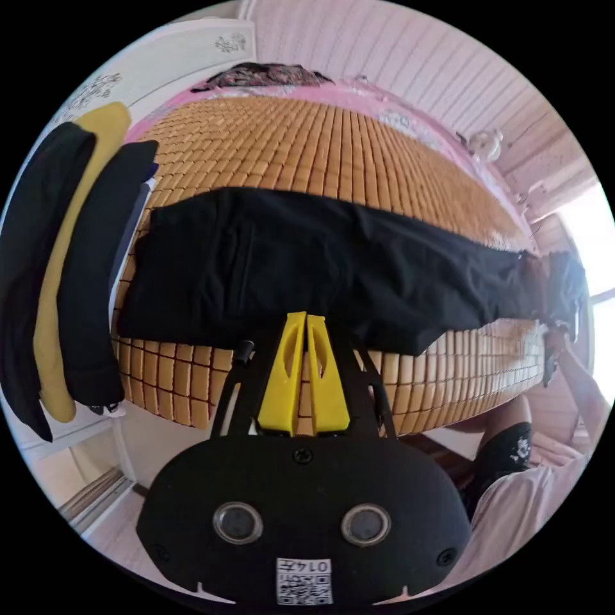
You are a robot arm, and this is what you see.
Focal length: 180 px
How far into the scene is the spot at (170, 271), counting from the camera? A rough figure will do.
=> Approximately 0.16 m
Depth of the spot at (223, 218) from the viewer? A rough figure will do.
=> Approximately 0.18 m
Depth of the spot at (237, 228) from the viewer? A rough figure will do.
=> Approximately 0.18 m
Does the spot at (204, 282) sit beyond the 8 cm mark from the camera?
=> Yes
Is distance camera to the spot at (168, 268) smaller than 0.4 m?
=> Yes
